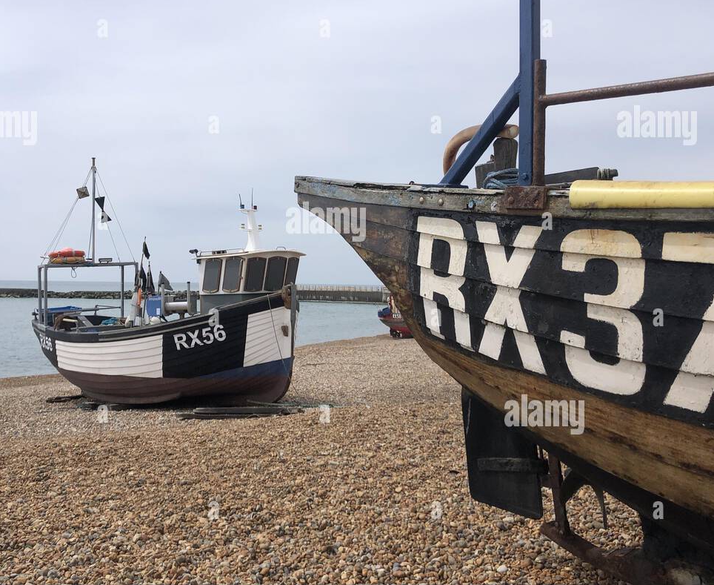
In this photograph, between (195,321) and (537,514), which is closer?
(537,514)

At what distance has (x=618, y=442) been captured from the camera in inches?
115

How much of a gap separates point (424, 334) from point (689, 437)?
155 cm

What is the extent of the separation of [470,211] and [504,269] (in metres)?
0.34

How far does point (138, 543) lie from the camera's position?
4967 mm

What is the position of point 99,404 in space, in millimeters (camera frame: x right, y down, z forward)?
(-6169, 2675, 15540)

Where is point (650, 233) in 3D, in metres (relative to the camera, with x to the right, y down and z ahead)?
(1.13, -0.23, 2.56)

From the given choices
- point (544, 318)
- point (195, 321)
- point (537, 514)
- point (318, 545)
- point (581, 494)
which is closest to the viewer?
point (544, 318)

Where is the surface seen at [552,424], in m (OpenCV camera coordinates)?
(0.92, 0.62, 3.19)

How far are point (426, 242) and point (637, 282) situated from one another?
120cm

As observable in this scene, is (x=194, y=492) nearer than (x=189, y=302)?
Yes

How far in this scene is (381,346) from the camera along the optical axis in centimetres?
3367

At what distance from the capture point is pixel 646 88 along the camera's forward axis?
2749 mm

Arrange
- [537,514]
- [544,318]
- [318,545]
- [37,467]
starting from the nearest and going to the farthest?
[544,318] < [537,514] < [318,545] < [37,467]

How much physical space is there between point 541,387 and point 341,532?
2.57 meters

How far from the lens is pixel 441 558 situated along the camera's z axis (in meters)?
4.60

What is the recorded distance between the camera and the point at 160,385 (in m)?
13.3

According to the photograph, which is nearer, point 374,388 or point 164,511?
point 164,511

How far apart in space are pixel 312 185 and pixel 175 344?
923 centimetres

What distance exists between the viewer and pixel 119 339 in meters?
13.2

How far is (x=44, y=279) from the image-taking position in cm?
1601

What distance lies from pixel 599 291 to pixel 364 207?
1.58m

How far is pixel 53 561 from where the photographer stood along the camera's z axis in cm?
471
